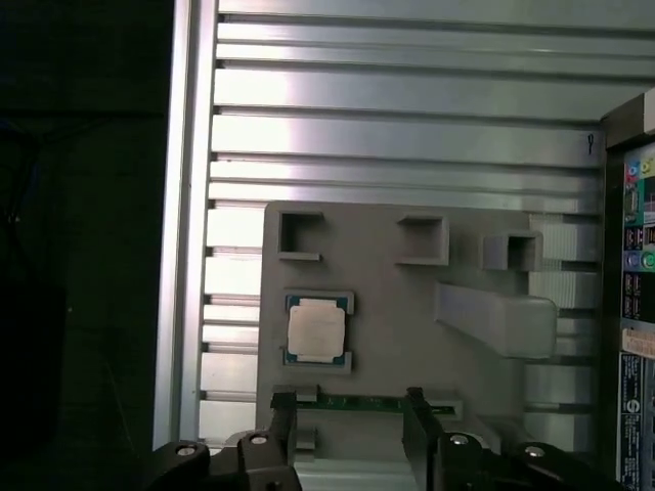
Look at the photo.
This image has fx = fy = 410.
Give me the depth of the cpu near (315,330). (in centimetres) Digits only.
31.5
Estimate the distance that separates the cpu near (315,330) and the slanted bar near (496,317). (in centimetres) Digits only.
15.3
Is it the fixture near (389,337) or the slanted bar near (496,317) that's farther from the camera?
fixture
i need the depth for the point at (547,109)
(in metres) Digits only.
0.341
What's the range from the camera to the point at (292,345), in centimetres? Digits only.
31.5
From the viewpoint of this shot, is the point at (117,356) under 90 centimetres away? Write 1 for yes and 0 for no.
0
